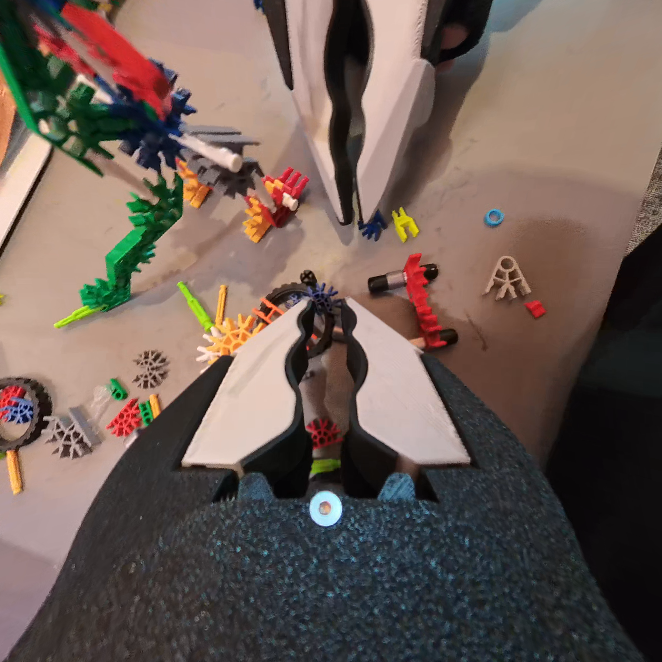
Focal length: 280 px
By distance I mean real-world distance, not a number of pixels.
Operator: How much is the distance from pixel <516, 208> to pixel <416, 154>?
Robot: 6.8 cm
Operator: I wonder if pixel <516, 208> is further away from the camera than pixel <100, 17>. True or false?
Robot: true
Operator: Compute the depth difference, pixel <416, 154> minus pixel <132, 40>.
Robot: -4.1 cm
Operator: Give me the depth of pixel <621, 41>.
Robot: 16.8 cm
